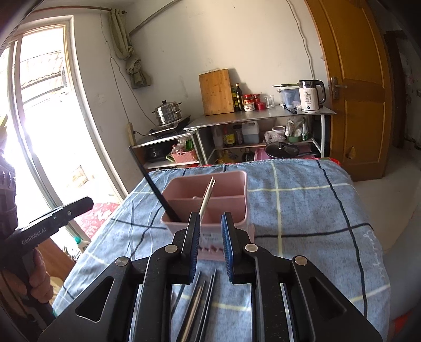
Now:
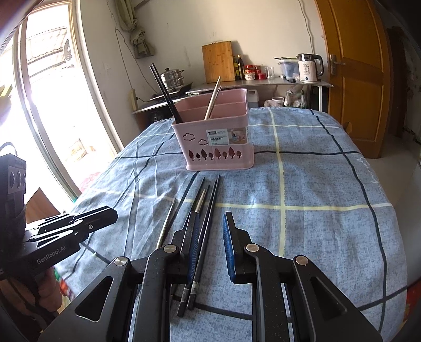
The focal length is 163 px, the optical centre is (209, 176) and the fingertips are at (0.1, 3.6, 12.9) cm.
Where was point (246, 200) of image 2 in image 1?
[241, 302]
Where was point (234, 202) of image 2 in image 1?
[229, 303]
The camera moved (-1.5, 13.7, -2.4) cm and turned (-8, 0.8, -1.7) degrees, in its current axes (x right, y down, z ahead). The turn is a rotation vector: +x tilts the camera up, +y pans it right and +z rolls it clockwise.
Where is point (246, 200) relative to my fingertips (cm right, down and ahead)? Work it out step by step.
Same point in image 1: (241, 302)
Lens distortion: too large to triangulate
Depth by eye ≈ 25.3 cm
Right of the camera ≈ 5.9 cm
Down from the camera ≈ 3.9 cm
Offset = (right, down, depth) - fingertips = (5.9, 3.9, 25.3) - (0.1, 3.6, 12.9) = (5.8, 0.3, 12.4) cm
Is that point where the fingertips would close? no
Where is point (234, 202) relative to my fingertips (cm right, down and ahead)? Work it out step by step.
Same point in image 1: (229, 303)
Lens distortion: too large to triangulate
Depth by eye ≈ 25.6 cm
Right of the camera = (x - centre x) · depth / focal length = (234 - 209) · 25.6 / 163 = 3.9 cm
Down from the camera = (y - centre y) · depth / focal length = (202 - 176) · 25.6 / 163 = 4.1 cm
Offset = (right, down, depth) - fingertips = (3.9, 4.1, 25.6) - (0.1, 3.6, 12.9) = (3.8, 0.5, 12.7) cm
Is that point where the fingertips would close? no
